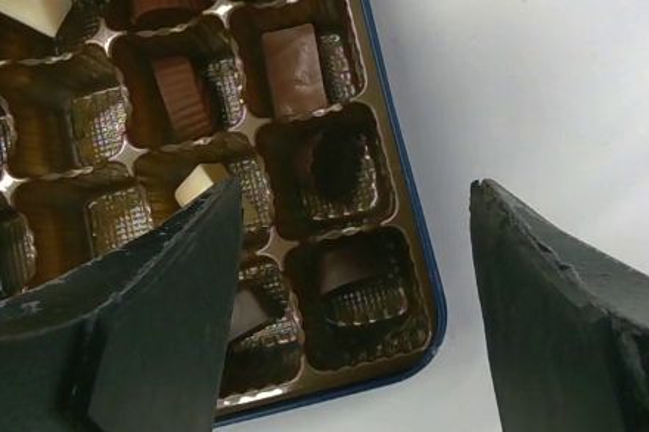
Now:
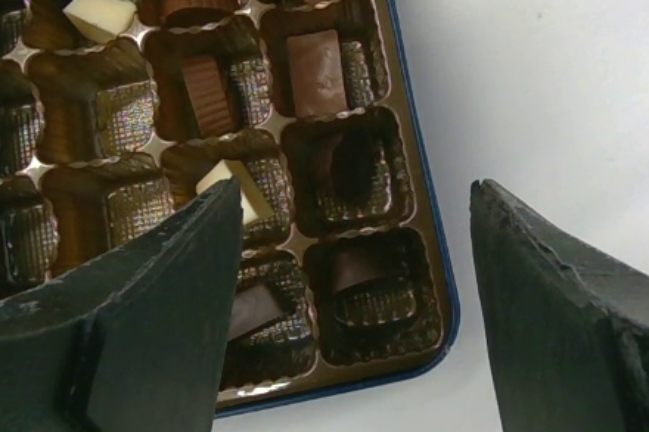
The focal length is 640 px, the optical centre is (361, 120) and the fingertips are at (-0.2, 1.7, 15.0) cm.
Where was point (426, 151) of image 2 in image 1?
[405, 147]
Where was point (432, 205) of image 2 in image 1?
[414, 203]
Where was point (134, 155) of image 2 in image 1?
[108, 164]
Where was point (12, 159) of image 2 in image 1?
out of view
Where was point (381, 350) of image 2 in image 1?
[370, 351]
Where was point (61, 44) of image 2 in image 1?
[31, 54]
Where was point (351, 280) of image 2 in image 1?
[337, 282]
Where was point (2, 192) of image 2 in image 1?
out of view
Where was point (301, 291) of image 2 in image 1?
[287, 294]
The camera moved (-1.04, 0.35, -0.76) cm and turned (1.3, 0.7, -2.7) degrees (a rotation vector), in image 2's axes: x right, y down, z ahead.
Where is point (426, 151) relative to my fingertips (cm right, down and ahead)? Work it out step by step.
In image 1: (405, 147)
Lens distortion: small
With the camera's turn undone = (405, 147) rotated by (-1.3, -0.7, 2.7) degrees = (396, 163)
Shift in x = 396 - 426 = -30 px
Pixels from centre = 396 - 361 = 35 px
Depth = (focal length · move right - pixels from centre · move ahead) / shift = (640 · (-1.04) - 35 · (-0.76)) / (-30) = (-665.6 - (-26.6)) / (-30) = -639 / (-30) = 21.3 cm
Right of the camera = (x - centre x) · depth / focal length = (426 - 361) · 21.3 / 640 = 2.2 cm
Down from the camera = (y - centre y) · depth / focal length = (151 - 120) · 21.3 / 640 = 1.0 cm
From the fingertips = (right, down, depth) - fingertips = (2.2, 1.0, 21.3) - (-0.2, 1.7, 15.0) = (2.4, -0.7, 6.3) cm
Between the fingers? no
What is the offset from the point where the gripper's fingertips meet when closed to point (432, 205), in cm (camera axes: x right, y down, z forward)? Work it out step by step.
In image 1: (414, 203)
Lens distortion: small
With the camera's turn undone = (414, 203) rotated by (-1.3, -0.7, 2.7) degrees = (402, 220)
Shift in x = 402 - 432 = -30 px
Pixels from centre = 402 - 361 = 41 px
Depth = (focal length · move right - pixels from centre · move ahead) / shift = (640 · (-1.04) - 41 · (-0.76)) / (-30) = (-665.6 - (-31.16)) / (-30) = -634.44 / (-30) = 21.1 cm
Right of the camera = (x - centre x) · depth / focal length = (432 - 361) · 21.1 / 640 = 2.3 cm
Down from the camera = (y - centre y) · depth / focal length = (205 - 120) · 21.1 / 640 = 2.8 cm
From the fingertips = (right, down, depth) - fingertips = (2.3, 2.8, 21.1) - (-0.2, 1.7, 15.0) = (2.5, 1.1, 6.1) cm
Between the fingers? no
